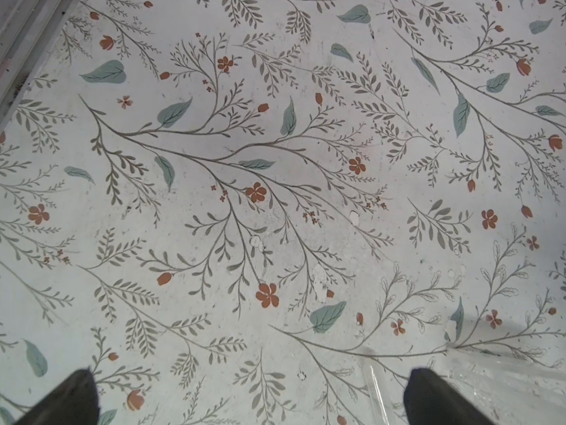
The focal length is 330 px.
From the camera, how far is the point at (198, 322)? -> 0.244 meters.
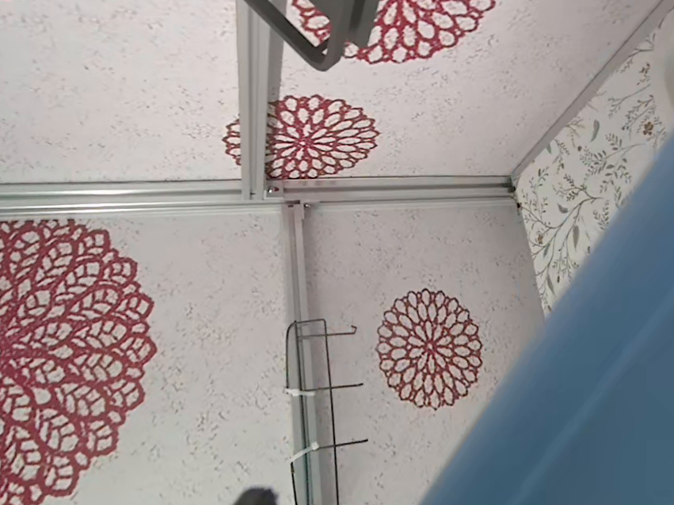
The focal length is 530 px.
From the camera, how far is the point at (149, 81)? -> 0.598 meters.
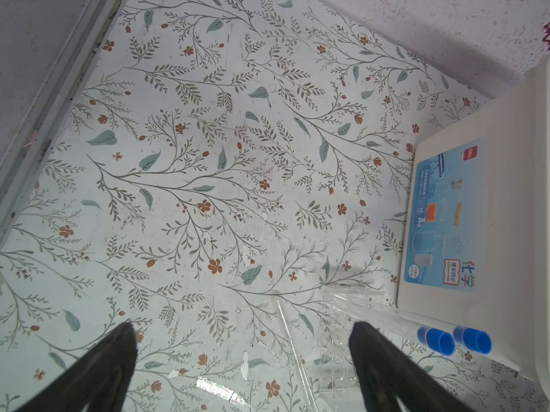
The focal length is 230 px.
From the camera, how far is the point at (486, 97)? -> 0.522 meters.
